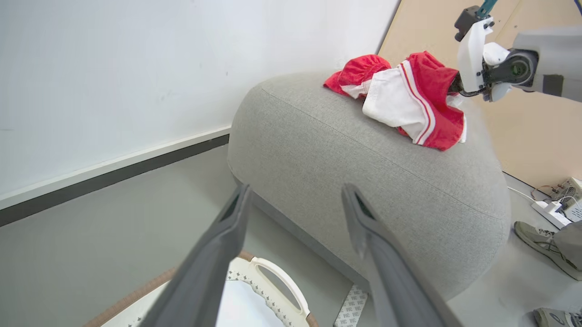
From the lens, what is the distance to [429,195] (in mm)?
332

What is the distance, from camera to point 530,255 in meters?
0.757

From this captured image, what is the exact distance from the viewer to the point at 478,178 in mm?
348

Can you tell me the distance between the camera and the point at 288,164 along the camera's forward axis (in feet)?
1.400

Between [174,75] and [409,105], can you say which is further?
[174,75]

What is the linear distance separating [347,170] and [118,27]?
501mm

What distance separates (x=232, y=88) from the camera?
0.707 m

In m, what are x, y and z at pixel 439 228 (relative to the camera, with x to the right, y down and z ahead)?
(0.221, 0.082, 0.326)

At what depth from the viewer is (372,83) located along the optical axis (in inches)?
15.51

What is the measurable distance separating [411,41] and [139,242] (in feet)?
5.136

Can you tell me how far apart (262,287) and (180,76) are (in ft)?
1.729

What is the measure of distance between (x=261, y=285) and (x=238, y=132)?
0.307 meters

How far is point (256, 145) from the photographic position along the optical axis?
46.0 cm

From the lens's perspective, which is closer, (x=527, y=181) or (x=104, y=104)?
(x=104, y=104)

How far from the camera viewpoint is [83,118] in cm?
43.3

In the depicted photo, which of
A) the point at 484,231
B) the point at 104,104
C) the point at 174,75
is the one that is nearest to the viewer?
the point at 484,231

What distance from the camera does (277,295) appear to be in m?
0.333

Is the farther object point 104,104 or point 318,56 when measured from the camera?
point 318,56

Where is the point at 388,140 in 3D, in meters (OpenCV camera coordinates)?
(0.164, -0.056, 0.374)

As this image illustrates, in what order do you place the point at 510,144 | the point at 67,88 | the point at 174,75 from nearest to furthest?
the point at 67,88, the point at 174,75, the point at 510,144

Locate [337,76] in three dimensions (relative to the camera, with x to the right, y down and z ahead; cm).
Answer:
(9.5, -20.1, 45.9)

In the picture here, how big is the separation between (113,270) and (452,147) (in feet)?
2.164

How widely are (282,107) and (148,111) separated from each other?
1.159ft
